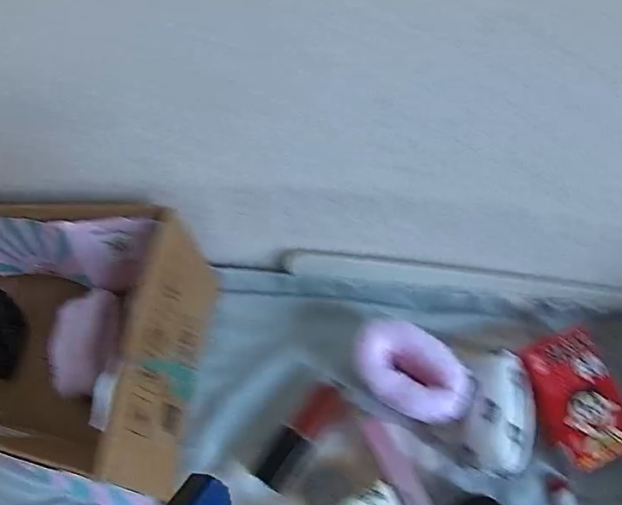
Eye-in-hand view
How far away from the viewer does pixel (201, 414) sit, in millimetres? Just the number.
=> 339
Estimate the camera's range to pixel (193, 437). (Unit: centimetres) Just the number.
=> 33.1
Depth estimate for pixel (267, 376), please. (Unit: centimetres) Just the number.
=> 34.6
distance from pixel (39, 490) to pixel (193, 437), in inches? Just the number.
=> 5.1
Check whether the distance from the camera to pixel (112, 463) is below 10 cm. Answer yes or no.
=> no
